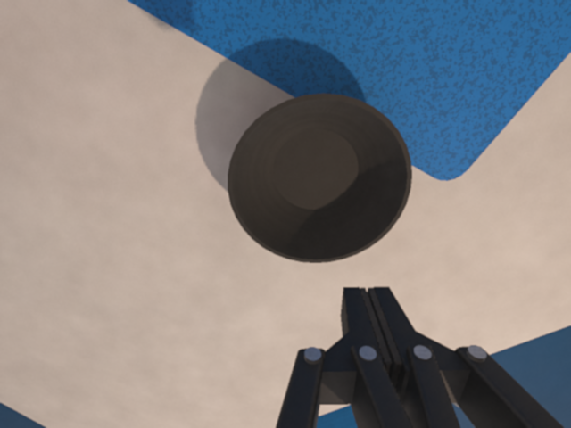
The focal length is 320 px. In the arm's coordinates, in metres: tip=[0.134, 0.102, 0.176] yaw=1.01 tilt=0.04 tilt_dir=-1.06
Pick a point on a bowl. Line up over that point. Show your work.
Bowl: at (319, 177)
Where the gripper would land: (328, 175)
Offset right in the image ≈ -0.006 m
Offset up in the image ≈ -0.002 m
Image right, in the arm's axes = (cos(yaw), sin(yaw)) = (cos(1.01), sin(1.01)) = (0.532, 0.847)
Image up, in the arm's axes = (-sin(yaw), cos(yaw)) = (-0.847, 0.532)
Move = offset right × image right + offset up × image up = -0.006 × (0.532, 0.847) + (-0.002) × (-0.847, 0.532) = (-0.001, -0.006) m
Goal = tip + move = (0.134, 0.102) + (-0.001, -0.006) = (0.133, 0.096) m
Length of the move = √((-0.001)² + (-0.006)²) = 0.006 m
Lined up before moving (within 0.02 m)? 0.006 < 0.02, so yes
